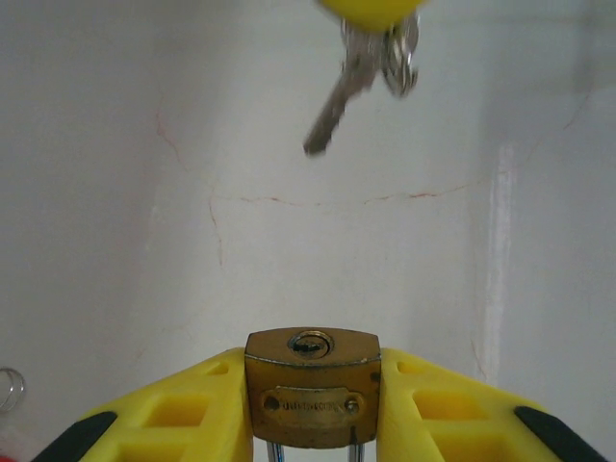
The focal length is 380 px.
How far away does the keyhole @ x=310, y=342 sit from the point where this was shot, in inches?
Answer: Approx. 3.3 inches.
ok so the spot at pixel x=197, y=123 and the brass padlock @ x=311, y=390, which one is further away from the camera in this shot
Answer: The spot at pixel x=197, y=123.
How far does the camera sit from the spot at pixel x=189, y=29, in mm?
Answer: Approx. 217 millimeters.
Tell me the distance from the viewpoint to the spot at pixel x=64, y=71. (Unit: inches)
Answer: Approx. 8.6 inches.
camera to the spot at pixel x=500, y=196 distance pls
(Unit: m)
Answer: Approx. 0.195 meters.
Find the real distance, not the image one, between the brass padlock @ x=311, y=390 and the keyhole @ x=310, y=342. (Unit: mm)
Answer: Approx. 10 millimeters.
